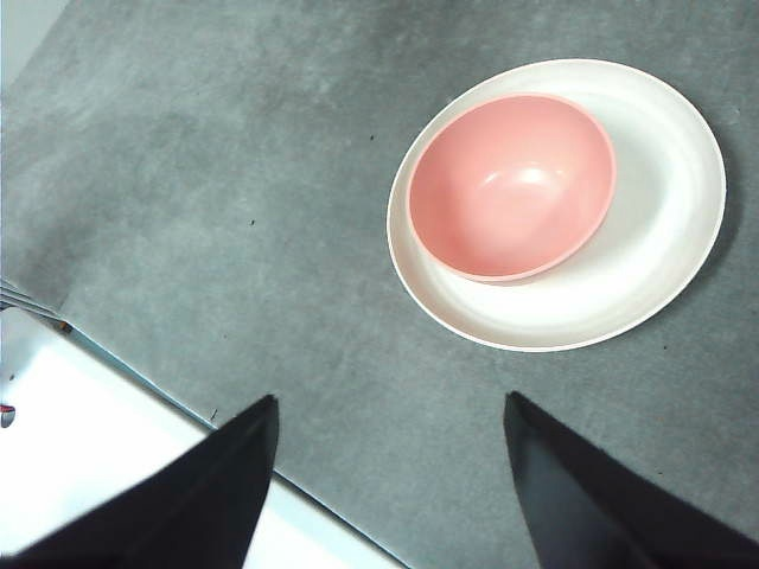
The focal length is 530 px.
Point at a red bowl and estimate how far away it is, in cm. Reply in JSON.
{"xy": [512, 189], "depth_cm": 37.4}
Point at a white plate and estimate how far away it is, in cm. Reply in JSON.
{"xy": [664, 227], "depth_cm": 32.2}
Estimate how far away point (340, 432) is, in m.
0.355
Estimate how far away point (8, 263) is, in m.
0.564
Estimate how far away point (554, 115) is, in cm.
32.2
